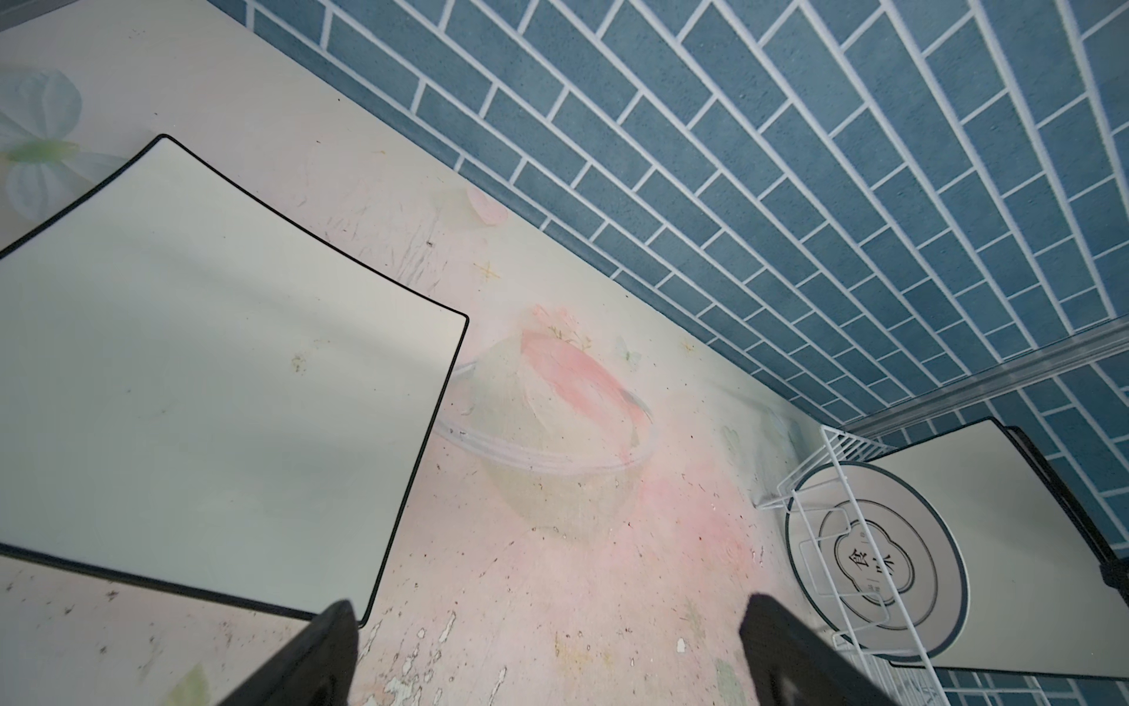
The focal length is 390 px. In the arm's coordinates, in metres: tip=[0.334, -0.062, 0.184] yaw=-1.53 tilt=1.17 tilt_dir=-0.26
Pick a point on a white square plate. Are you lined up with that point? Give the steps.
White square plate: at (214, 379)
Going straight down, the gripper lands at: (354, 656)
Gap right in the image ~ -0.109 m
Gap up in the image ~ 0.125 m
Image right, in the arm's axes = (cos(yaw), sin(yaw)) = (cos(-1.53), sin(-1.53)) = (0.041, -0.999)
Image up, in the arm's axes = (-sin(yaw), cos(yaw)) = (0.999, 0.041)
Move = gap right * image right + gap up * image up = -0.109 * (0.041, -0.999) + 0.125 * (0.999, 0.041) = (0.120, 0.114) m
Goal = tip + move = (0.334, -0.062) + (0.120, 0.114) = (0.454, 0.052) m
Length of the move = sqrt(0.120**2 + 0.114**2) = 0.166 m
Lined up (within 0.02 m)? 0.166 >= 0.02, so no
